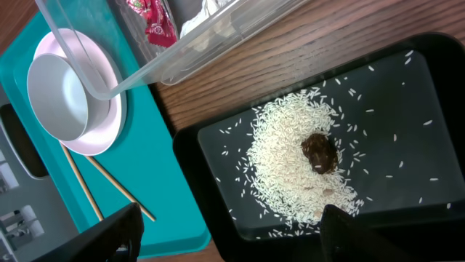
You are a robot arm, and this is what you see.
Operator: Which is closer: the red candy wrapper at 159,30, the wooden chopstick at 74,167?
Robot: the red candy wrapper
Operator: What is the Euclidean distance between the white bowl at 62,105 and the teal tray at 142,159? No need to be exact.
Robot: around 16 centimetres
